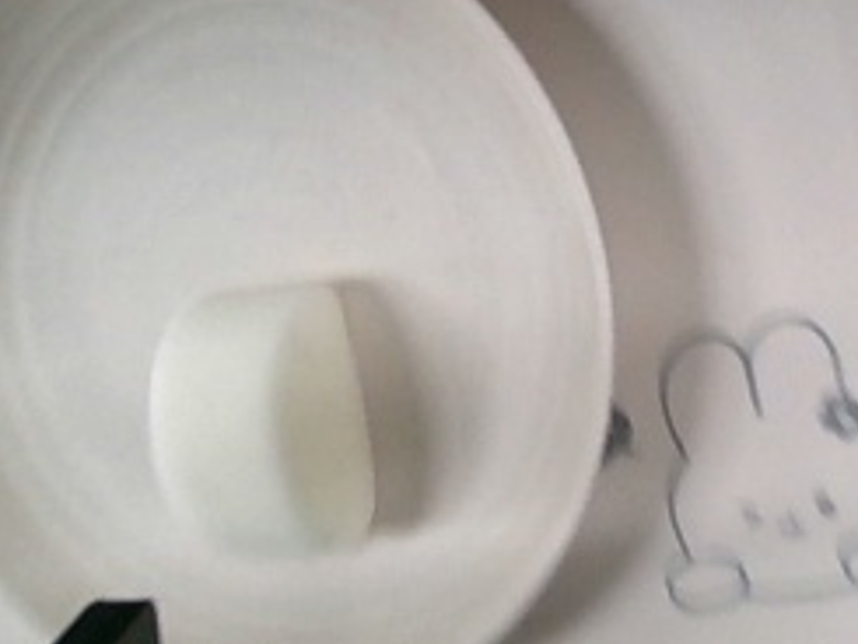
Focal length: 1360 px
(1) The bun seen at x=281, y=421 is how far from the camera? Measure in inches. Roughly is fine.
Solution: In this image, the depth of the bun seen at x=281, y=421 is roughly 12 in.
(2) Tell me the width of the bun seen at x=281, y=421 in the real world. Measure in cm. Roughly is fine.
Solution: Width-wise, the bun seen at x=281, y=421 comes in at 5 cm.
